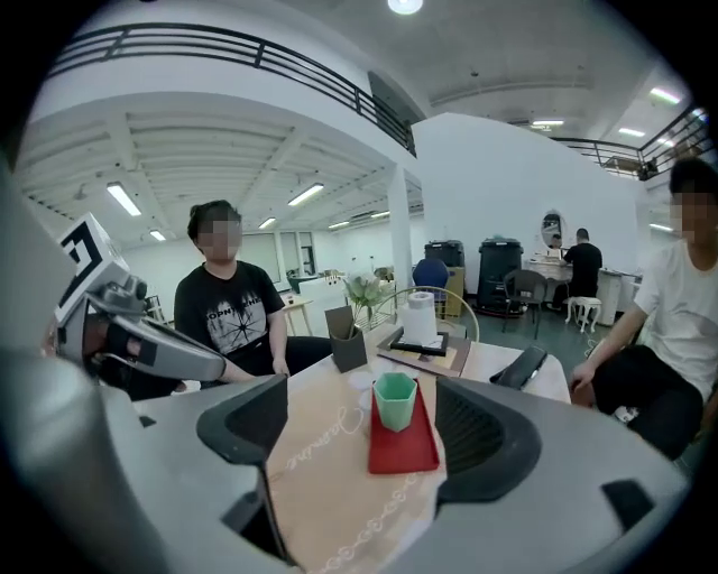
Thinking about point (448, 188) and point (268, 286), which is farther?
point (448, 188)

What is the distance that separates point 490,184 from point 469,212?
0.59 m

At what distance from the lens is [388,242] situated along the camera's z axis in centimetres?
455.0

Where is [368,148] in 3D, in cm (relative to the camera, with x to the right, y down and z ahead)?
(11.7, -184.7, 178.8)

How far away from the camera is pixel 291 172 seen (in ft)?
7.72

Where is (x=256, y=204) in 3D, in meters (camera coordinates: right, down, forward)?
(-2.327, -1.982, 3.229)

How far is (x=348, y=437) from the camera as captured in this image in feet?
0.79

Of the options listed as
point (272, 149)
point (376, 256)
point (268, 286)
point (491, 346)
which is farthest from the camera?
point (376, 256)

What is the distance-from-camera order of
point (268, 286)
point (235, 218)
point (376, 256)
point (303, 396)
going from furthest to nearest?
point (376, 256) → point (268, 286) → point (235, 218) → point (303, 396)

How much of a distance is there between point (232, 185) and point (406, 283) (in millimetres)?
3421

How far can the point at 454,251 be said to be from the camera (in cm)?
217.4

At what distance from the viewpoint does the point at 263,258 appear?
185.49 inches

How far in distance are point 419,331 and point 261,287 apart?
688mm

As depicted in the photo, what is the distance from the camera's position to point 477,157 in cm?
200.6

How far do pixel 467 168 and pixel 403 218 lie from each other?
1494 mm

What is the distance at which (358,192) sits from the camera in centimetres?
356.4

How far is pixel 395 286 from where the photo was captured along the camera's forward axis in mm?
2535

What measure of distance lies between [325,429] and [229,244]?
677 millimetres

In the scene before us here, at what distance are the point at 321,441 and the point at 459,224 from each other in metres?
3.17

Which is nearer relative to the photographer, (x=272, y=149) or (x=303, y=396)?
(x=303, y=396)

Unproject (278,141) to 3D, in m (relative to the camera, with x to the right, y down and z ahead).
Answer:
(-1.019, -1.905, 1.599)

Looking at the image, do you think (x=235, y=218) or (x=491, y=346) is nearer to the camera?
(x=491, y=346)

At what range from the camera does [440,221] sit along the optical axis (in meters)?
2.68
